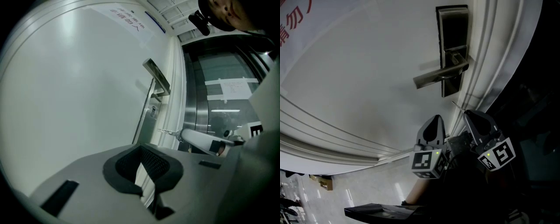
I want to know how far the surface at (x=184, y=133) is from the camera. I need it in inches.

4.4

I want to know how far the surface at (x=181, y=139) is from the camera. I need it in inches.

4.6

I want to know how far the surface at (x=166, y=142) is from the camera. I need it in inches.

9.5

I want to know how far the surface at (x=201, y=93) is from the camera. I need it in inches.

18.8

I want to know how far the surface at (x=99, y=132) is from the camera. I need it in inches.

5.0

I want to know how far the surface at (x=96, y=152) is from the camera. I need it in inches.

4.7

